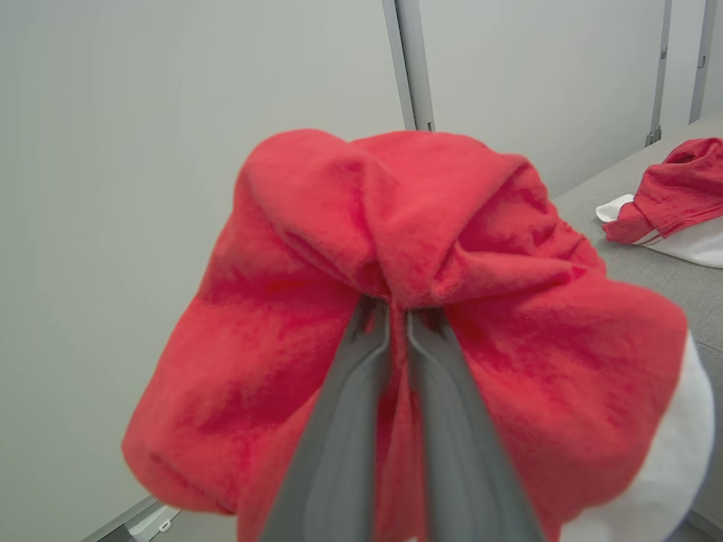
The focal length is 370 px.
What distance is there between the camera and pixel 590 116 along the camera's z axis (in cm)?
103.6

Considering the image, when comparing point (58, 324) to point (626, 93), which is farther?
point (626, 93)

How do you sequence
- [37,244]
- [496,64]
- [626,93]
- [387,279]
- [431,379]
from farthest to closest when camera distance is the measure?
[626,93]
[496,64]
[37,244]
[387,279]
[431,379]

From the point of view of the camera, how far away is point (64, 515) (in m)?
0.647

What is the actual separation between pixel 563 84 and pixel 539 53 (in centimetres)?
14.1

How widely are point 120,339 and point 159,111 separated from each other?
1.124 ft

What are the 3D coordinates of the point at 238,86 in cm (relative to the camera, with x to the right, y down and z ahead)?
(-18.0, -27.5, 56.0)

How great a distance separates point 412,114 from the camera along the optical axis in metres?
0.735

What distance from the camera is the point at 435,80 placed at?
72.5 cm

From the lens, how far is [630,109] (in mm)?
1140

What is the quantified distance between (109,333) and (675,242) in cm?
79.0

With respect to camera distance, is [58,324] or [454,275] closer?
[454,275]

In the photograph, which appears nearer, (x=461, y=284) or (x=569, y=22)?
(x=461, y=284)

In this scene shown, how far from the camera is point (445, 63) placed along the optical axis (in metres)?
0.722

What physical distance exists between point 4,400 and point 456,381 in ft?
2.369

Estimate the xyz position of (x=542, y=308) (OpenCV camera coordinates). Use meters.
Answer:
(0.047, 0.010, 0.091)

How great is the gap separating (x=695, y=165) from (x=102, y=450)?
0.947 metres

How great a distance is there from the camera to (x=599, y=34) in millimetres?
923

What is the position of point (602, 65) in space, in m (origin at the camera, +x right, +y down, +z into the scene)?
(0.712, -0.614, 0.979)

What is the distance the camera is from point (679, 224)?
383mm

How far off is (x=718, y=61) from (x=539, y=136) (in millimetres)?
721

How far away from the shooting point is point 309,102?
0.619m

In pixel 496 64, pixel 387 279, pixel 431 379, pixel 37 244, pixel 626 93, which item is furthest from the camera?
pixel 626 93
